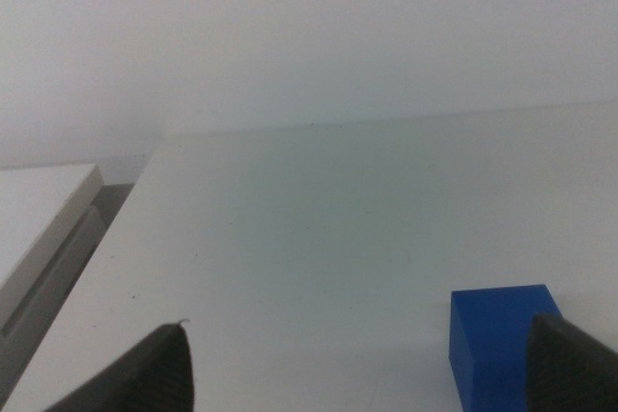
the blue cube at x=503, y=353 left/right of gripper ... right
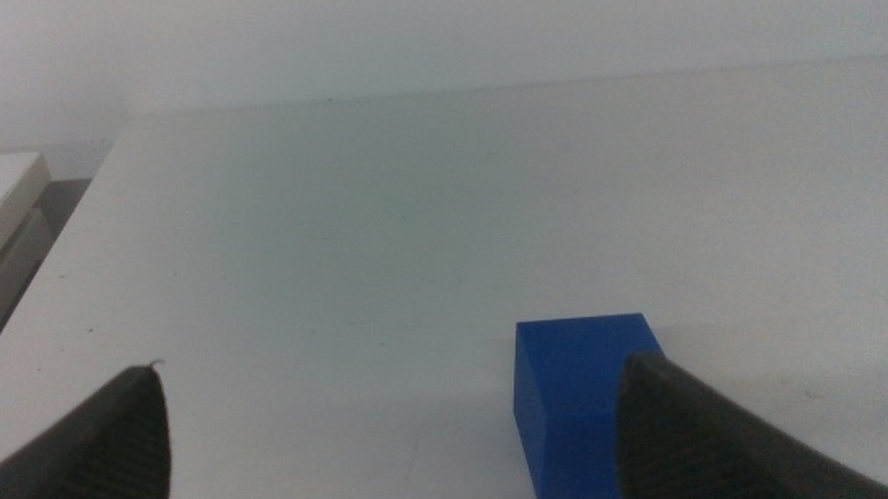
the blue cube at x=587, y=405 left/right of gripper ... right
